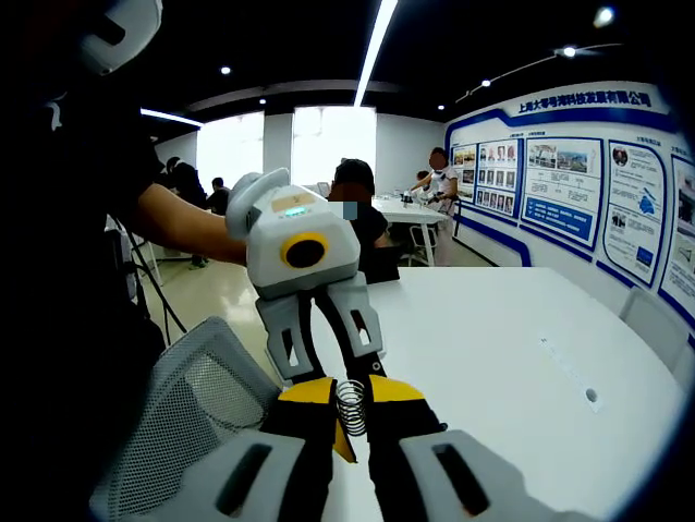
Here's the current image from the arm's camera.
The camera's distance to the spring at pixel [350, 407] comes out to 0.11 metres.
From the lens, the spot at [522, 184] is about 2.13 metres away.
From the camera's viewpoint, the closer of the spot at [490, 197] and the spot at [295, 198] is the spot at [295, 198].
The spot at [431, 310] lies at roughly 0.55 metres from the camera.
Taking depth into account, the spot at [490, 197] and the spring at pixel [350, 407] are 3.64 metres apart.
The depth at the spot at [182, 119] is 3.16 metres.
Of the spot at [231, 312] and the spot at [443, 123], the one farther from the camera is the spot at [443, 123].
